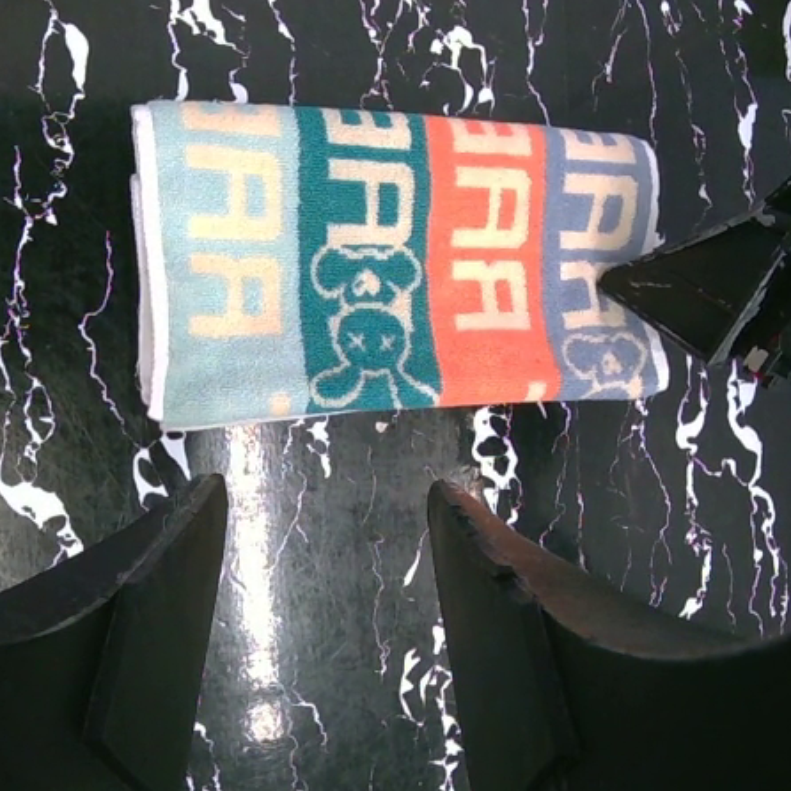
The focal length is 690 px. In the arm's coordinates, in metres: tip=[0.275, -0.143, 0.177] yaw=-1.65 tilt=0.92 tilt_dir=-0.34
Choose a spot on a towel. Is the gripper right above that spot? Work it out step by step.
Towel: at (343, 259)
Where the gripper would land: (209, 453)
Error right in the picture ~ 0.054 m
Error up in the picture ~ 0.087 m
Picture right, in the arm's axes = (cos(yaw), sin(yaw)) = (cos(-1.65), sin(-1.65)) = (-0.079, -0.997)
Picture up, in the arm's axes = (-sin(yaw), cos(yaw)) = (0.997, -0.079)
Move = error right * picture right + error up * picture up = 0.054 * (-0.079, -0.997) + 0.087 * (0.997, -0.079) = (0.082, -0.061) m
Goal = tip + move = (0.275, -0.143) + (0.082, -0.061) = (0.357, -0.204) m
Length of the move = sqrt(0.082**2 + (-0.061)**2) = 0.102 m
Lined up (within 0.02 m)? 0.102 >= 0.02, so no
